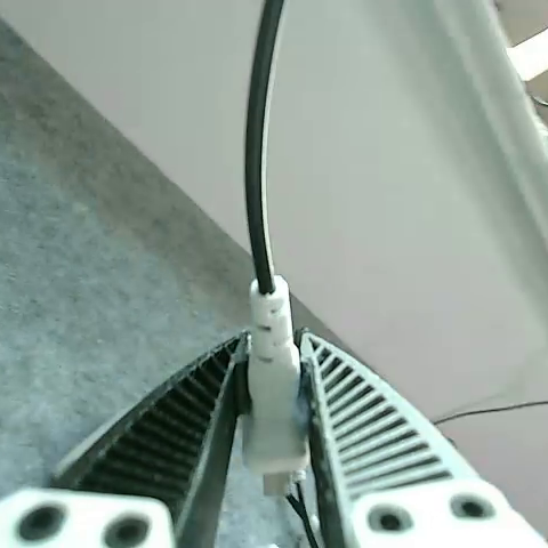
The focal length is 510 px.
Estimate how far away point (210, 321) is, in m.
0.410
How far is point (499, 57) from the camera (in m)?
0.362
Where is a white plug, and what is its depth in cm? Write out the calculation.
Location: (276, 436)
Opposite edges: (248, 388), (299, 383)
Span in pixels = sqrt((299 - 248)**2 + (388 - 383)**2) = 51 px
Real span ~ 1.2 cm
Depth = focal length * real span / span in pixels = 510 * 1.2 / 51 = 12.0 cm
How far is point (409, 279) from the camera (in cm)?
52.2
